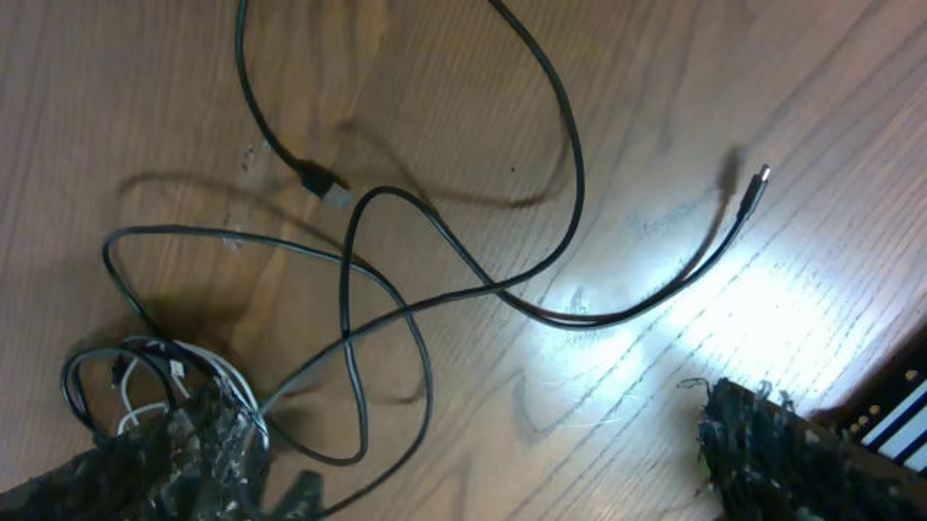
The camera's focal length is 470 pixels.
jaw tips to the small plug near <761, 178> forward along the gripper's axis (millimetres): 191
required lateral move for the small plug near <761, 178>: right
